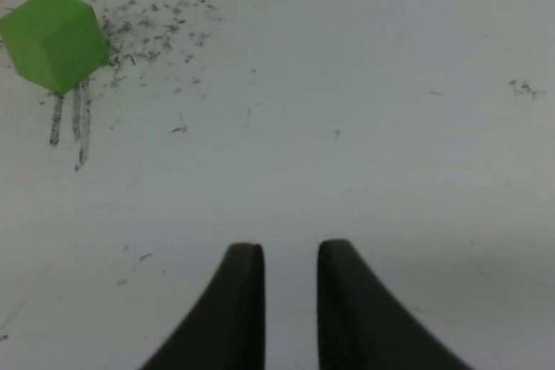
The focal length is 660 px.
[request] Please work out how wide the green block seen at (55, 41) is. Tell me briefly.
[reply] Maybe 0.050 m.
[request] What's the depth to the green block seen at (55, 41)? Answer in a sentence.
[reply] The green block seen at (55, 41) sits about 0.311 m away.
